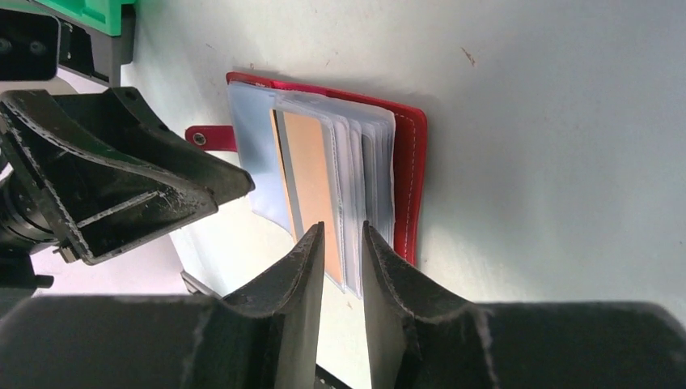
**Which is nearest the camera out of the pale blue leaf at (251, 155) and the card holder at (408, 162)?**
card holder

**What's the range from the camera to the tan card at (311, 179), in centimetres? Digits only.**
17.4

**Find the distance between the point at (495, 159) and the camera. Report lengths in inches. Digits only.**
4.4

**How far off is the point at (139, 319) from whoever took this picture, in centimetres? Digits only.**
3.1

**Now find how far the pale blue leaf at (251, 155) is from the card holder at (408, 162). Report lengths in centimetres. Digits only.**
12.8

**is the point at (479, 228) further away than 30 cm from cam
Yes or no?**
no

